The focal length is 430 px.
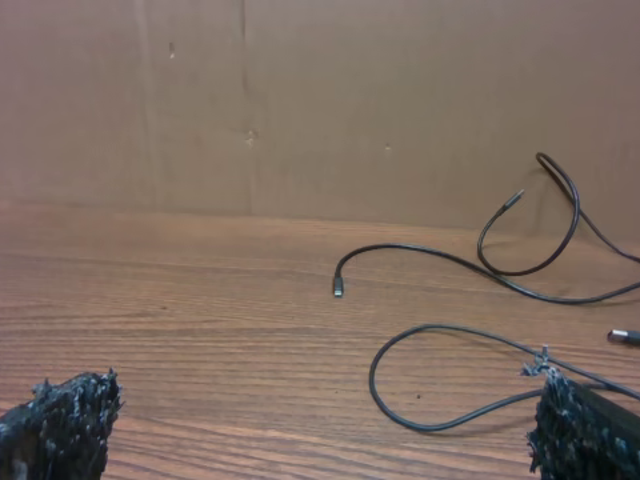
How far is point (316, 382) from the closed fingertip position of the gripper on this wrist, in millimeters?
262

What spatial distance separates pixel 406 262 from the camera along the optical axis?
525mm

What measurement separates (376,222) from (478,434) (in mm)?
366

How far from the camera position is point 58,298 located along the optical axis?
1.463ft

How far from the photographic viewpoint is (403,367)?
361 millimetres

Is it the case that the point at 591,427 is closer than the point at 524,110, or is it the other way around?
the point at 591,427

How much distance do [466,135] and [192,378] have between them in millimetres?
438

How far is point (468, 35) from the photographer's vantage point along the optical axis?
0.513 meters

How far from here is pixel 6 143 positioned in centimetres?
65.5

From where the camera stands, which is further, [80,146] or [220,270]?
[80,146]

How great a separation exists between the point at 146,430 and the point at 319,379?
130 mm

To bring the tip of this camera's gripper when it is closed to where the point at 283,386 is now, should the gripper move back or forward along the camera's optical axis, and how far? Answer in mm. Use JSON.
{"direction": "forward", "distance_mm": 247}

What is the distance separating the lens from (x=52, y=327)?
1.323 feet

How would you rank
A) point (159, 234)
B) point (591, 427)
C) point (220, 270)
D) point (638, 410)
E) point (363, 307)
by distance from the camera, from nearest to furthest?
point (591, 427) < point (638, 410) < point (363, 307) < point (220, 270) < point (159, 234)

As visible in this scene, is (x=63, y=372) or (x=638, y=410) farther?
(x=63, y=372)

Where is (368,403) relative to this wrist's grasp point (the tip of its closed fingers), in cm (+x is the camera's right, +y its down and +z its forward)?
(3.5, 8.9, 23.0)

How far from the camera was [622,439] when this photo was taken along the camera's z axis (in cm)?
6.8

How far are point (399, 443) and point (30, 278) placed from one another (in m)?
0.428

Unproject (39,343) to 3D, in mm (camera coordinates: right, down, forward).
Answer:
(-247, 91, 384)

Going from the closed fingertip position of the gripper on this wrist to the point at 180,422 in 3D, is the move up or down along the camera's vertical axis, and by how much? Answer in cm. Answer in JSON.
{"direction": "down", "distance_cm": 9.5}

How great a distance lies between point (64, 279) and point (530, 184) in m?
0.584

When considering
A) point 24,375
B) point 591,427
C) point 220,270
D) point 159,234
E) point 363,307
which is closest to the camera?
point 591,427

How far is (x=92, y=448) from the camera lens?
0.087 metres

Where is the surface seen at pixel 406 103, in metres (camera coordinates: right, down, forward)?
(0.111, -0.176, 0.555)

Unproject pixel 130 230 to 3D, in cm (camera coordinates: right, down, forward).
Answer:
(-26.0, -1.4, 59.8)

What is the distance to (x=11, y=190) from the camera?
686 mm

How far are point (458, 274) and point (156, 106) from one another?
45.8cm
